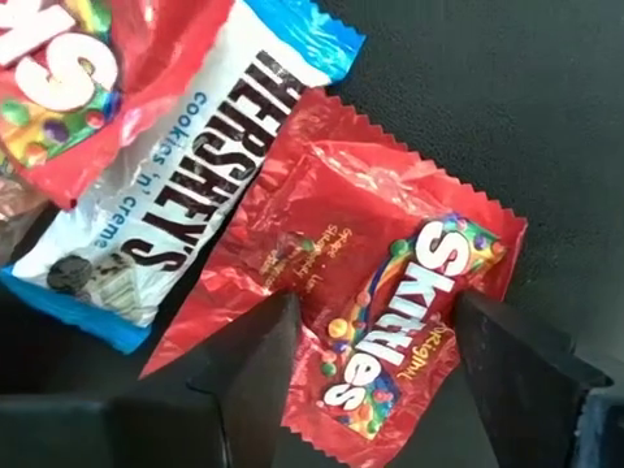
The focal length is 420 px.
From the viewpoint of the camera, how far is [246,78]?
8.2 cm

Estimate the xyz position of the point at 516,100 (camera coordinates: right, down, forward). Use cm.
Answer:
(4.6, -3.0, 9.0)

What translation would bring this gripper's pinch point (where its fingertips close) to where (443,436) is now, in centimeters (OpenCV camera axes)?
(2.1, 4.1, 1.2)

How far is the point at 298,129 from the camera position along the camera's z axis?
89 millimetres

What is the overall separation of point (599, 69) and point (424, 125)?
42mm

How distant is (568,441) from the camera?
0.059 meters

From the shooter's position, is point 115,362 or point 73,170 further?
point 115,362

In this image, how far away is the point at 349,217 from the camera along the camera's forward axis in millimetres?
94

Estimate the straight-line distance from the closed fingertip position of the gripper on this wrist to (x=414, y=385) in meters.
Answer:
0.024

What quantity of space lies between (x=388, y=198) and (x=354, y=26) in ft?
0.119

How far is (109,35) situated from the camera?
0.224ft

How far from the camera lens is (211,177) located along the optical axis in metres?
0.088

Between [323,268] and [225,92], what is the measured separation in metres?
0.044

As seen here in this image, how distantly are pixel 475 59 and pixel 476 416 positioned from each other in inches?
3.77

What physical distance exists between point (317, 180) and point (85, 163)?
1.72 inches

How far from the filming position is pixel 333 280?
0.100 m

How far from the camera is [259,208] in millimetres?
93

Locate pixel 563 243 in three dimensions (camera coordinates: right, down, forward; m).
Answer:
(0.064, 0.002, 0.103)

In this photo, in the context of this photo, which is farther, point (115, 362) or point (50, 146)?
point (115, 362)

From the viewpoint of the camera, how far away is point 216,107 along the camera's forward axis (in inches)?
3.25

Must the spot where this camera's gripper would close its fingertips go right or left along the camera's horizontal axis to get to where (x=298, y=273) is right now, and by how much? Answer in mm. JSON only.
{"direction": "left", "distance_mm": 21}

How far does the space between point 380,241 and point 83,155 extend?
6.1cm

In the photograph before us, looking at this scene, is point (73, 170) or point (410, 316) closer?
point (73, 170)

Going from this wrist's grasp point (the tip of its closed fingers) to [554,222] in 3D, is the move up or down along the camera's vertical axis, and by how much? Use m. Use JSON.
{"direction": "up", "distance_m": 0.021}

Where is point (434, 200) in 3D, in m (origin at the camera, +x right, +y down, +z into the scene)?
(0.028, -0.008, 0.095)
